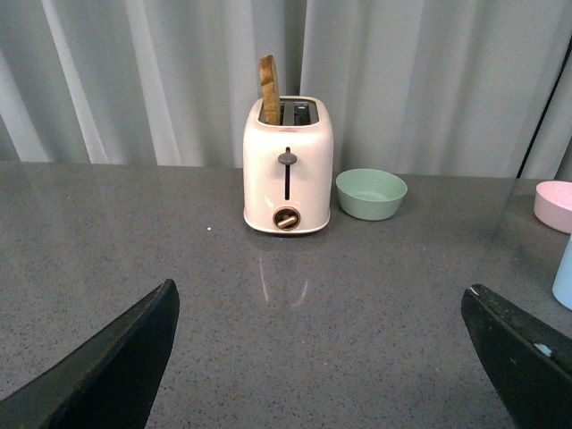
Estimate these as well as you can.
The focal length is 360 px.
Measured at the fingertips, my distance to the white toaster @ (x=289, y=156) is 35.9 centimeters.
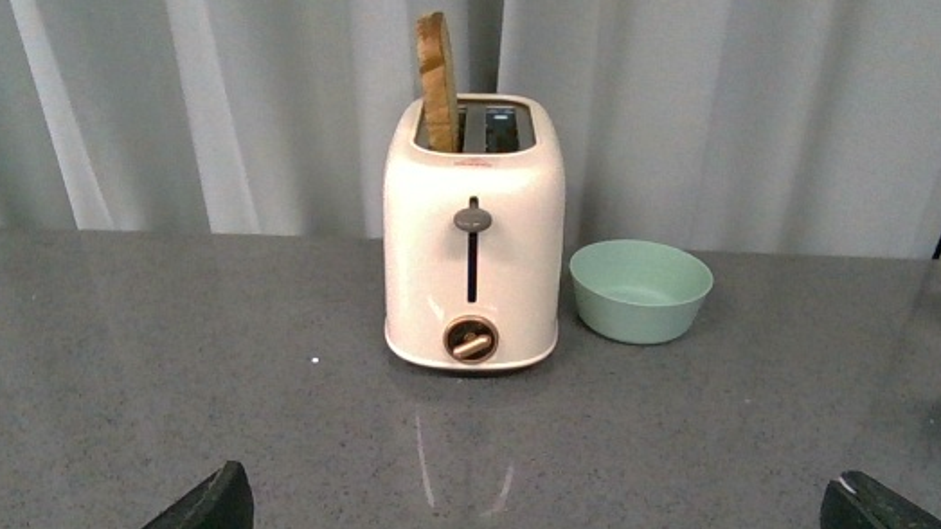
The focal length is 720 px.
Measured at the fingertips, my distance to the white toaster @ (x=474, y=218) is 35.9 centimeters.
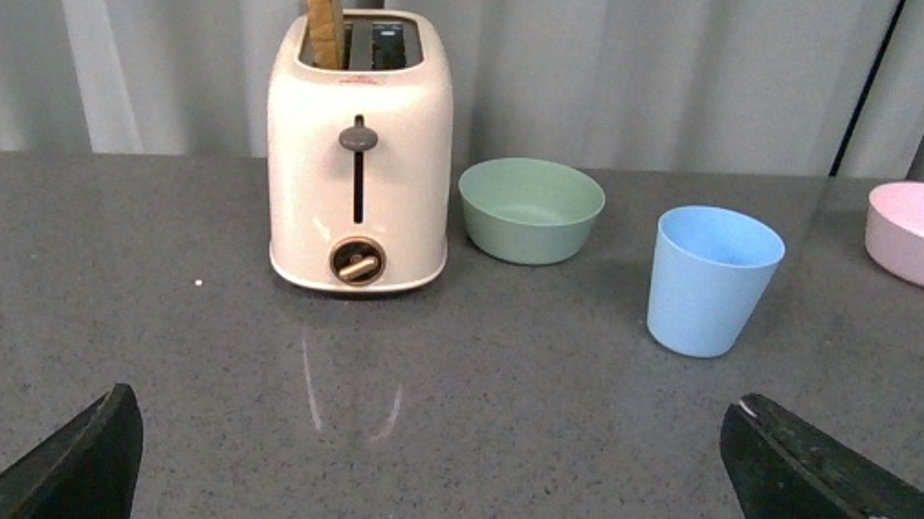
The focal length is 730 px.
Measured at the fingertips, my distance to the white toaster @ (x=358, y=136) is 36.0 centimeters.
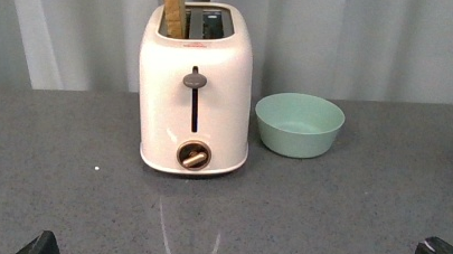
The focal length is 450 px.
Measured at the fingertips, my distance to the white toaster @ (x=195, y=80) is 35.8 centimeters.
